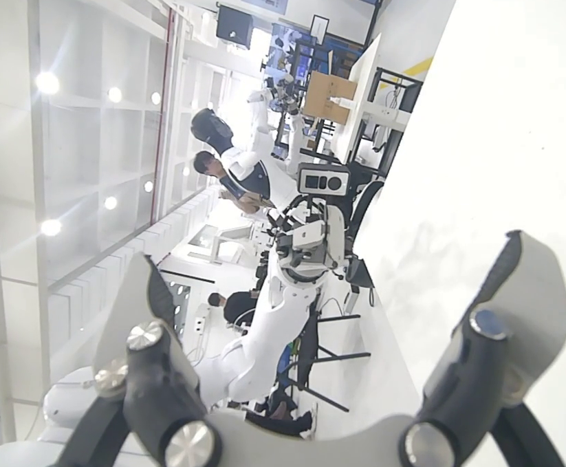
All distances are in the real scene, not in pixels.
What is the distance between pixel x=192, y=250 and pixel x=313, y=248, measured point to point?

roughly 574 cm

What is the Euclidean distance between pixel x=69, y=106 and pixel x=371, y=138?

roughly 365 cm

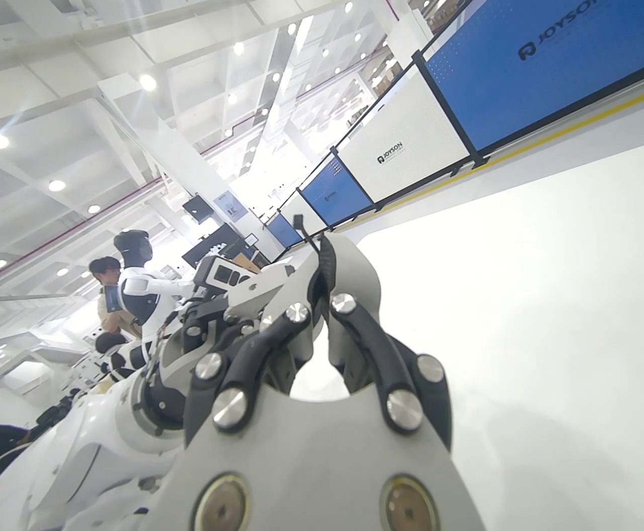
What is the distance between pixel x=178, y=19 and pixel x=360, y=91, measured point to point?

roughly 503 cm

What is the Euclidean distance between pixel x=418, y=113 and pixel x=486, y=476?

roughly 266 cm

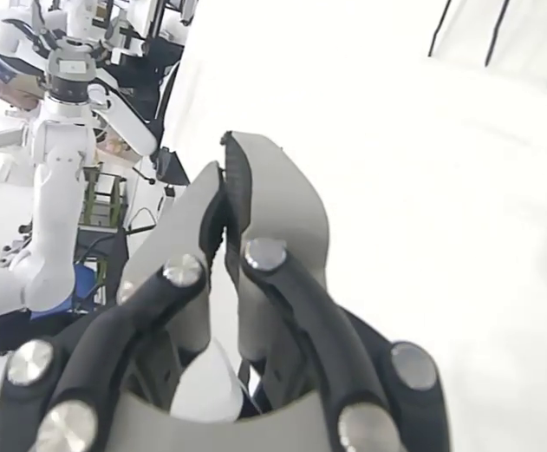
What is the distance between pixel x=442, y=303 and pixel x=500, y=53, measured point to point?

roughly 14 cm

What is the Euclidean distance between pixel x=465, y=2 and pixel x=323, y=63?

roughly 13 cm

